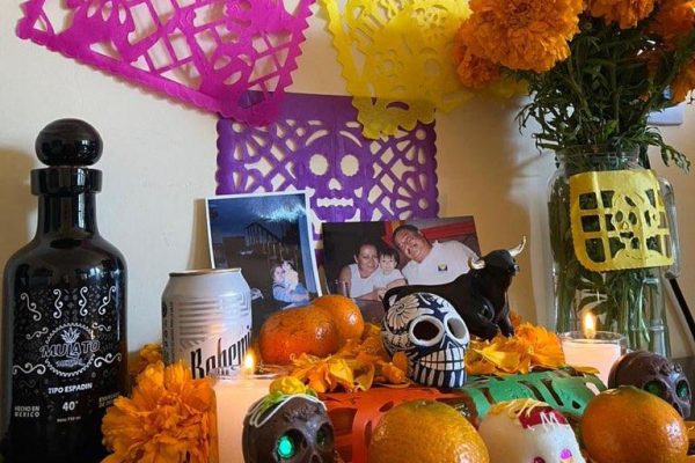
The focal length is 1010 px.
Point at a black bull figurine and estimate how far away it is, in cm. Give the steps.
Position in the image: (476, 293)
Edges: (385, 308), (509, 286)
Span in the image = √((509 − 385)² + (308 − 286)²) = 126 px
Actual span ≈ 10.2 cm
Distance from the camera = focal length × actual span ÷ span in the image = 1010 × 10.2 ÷ 126 = 81.8 cm
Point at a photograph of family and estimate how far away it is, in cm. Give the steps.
Position in the image: (396, 254)
Edges: (324, 264), (477, 243)
Span in the image = √((477 − 324)² + (264 − 243)²) = 154 px
Actual span ≈ 14.7 cm
Distance from the camera = focal length × actual span ÷ span in the image = 1010 × 14.7 ÷ 154 = 96.4 cm
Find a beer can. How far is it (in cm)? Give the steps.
Position in the image: (206, 318)
Edges: (199, 376), (212, 270)
Span in the image = √((212 − 199)² + (376 − 270)²) = 107 px
Actual span ≈ 8.3 cm
Distance from the camera = focal length × actual span ÷ span in the image = 1010 × 8.3 ÷ 107 = 78.3 cm
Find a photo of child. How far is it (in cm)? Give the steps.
Position in the image: (265, 248)
Edges: (235, 195), (298, 306)
Span in the image = √((298 − 235)² + (306 − 195)²) = 128 px
Actual span ≈ 11.6 cm
Distance from the camera = focal length × actual span ÷ span in the image = 1010 × 11.6 ÷ 128 = 91.5 cm
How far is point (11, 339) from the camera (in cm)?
76.0
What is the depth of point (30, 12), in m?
0.86
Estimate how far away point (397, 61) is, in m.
0.99
